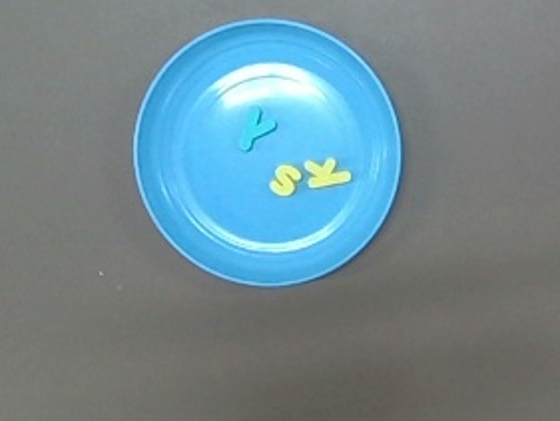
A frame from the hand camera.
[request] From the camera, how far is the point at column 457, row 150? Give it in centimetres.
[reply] 58.4 centimetres
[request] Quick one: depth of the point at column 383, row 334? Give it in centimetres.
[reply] 60.7 centimetres
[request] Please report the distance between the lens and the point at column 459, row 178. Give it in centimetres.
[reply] 58.6 centimetres
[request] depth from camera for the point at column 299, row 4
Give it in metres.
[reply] 0.582 metres
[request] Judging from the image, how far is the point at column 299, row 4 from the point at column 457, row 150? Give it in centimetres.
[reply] 16.3 centimetres
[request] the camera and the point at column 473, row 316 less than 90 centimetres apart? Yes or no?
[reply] Yes
